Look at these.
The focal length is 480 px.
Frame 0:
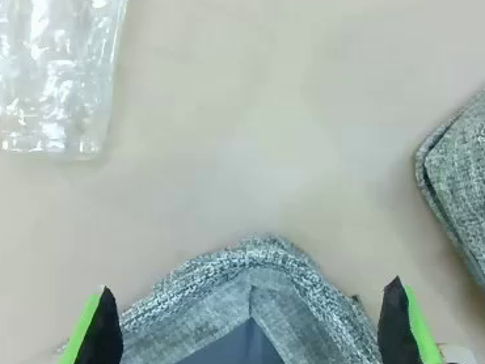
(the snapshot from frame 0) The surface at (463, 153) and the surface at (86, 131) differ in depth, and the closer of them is the surface at (463, 153).
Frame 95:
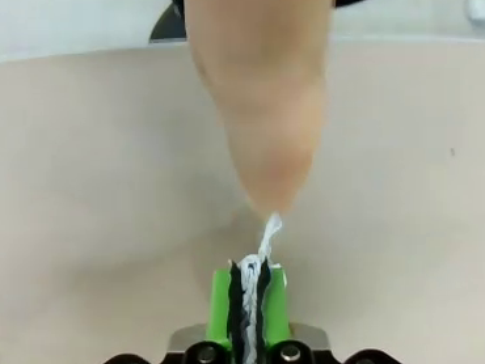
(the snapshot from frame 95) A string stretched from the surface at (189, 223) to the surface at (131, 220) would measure twenty-two millimetres.
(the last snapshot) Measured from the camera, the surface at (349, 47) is one hundred seventy-three millimetres away.
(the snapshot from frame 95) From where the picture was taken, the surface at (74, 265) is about one hundred seventy-two millimetres away.
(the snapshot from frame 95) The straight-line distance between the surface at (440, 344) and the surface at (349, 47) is one hundred thirty-six millimetres.
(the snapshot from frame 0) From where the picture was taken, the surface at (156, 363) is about two hundred thirty-four millimetres away.
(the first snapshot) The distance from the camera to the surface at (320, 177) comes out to two hundred forty millimetres.
